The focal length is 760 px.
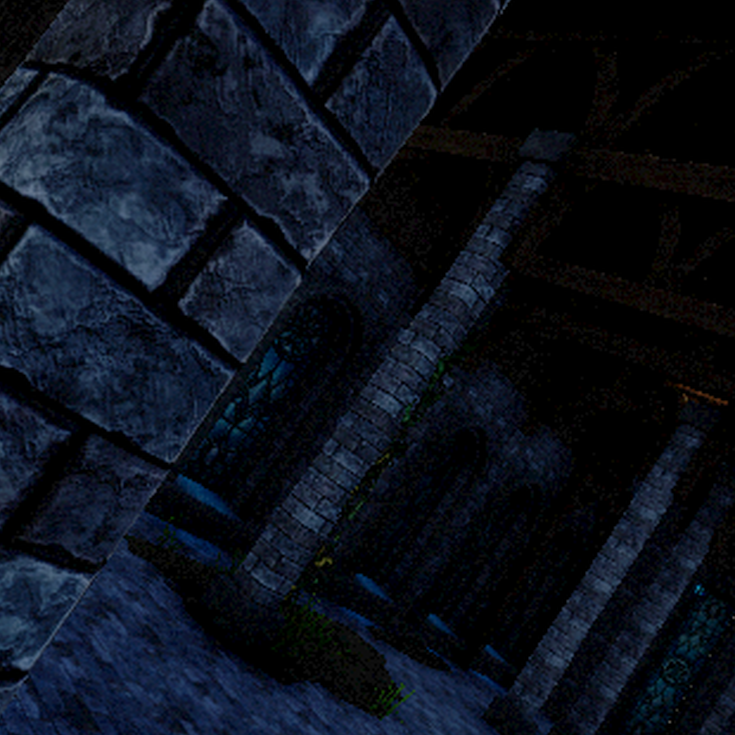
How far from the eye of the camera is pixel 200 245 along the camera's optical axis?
1.12 metres

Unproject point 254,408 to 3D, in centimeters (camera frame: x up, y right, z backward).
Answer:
(-71, -194, -1285)

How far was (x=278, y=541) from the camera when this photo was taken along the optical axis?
8.48 meters

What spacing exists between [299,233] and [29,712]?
4.39 meters

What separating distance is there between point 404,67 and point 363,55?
85 mm

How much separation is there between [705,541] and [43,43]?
17.8 metres

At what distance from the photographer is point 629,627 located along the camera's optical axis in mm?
16506

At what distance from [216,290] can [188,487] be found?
11.3m

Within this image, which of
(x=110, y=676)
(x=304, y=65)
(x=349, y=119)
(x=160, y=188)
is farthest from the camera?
(x=110, y=676)

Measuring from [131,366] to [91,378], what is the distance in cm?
6

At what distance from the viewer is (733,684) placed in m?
19.1

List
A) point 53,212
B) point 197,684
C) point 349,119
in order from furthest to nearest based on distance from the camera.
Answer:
point 197,684, point 349,119, point 53,212

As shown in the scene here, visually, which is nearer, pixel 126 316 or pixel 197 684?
pixel 126 316

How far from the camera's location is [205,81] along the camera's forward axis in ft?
3.45

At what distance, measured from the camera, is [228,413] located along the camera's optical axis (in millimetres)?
12531

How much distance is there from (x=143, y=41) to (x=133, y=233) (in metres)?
0.25

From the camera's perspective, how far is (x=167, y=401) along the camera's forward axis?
3.83 feet

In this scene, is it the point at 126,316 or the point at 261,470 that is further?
the point at 261,470

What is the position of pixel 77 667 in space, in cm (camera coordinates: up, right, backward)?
(-217, -211, -539)

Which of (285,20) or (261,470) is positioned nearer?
(285,20)

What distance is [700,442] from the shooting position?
14.7 meters

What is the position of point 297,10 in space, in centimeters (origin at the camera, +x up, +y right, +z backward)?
(51, -10, -110)

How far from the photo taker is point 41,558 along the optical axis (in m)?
1.11
